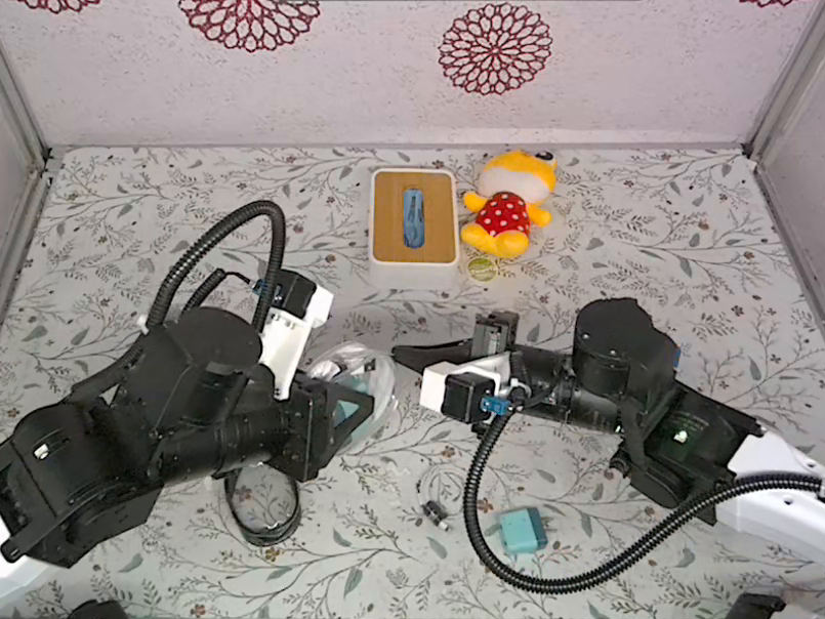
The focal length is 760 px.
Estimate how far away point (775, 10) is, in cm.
109.3
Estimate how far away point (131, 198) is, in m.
1.18
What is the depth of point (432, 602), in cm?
81.0
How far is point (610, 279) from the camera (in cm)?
108.3
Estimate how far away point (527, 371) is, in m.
0.62
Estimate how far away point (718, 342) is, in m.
1.02
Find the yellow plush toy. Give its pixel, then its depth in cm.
(502, 205), 108.3 cm
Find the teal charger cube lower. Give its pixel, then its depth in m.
(522, 530), 0.844 m
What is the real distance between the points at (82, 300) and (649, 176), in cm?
87.6
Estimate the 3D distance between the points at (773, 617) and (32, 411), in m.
0.63
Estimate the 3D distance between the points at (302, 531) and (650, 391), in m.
0.47
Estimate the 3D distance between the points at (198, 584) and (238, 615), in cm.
5.4
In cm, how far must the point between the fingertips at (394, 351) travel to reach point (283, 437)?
15.3
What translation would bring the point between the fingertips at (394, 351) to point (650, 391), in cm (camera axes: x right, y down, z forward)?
17.9, 0.8, -13.0
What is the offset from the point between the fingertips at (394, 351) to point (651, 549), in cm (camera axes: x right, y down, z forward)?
16.9, 10.8, -16.0
